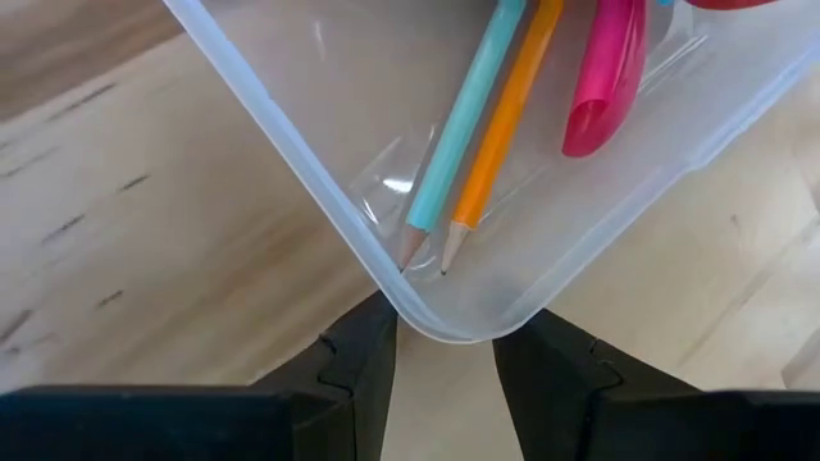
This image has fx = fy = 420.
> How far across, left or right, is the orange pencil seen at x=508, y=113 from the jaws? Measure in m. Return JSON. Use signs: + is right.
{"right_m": 0.017}
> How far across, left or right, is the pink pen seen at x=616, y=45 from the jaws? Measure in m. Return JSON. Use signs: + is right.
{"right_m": 0.047}
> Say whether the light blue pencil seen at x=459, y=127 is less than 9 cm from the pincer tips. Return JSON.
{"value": true}
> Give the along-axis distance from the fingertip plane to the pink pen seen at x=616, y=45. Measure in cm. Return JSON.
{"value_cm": 2.9}
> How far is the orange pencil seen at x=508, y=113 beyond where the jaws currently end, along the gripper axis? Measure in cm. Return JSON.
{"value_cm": 2.9}
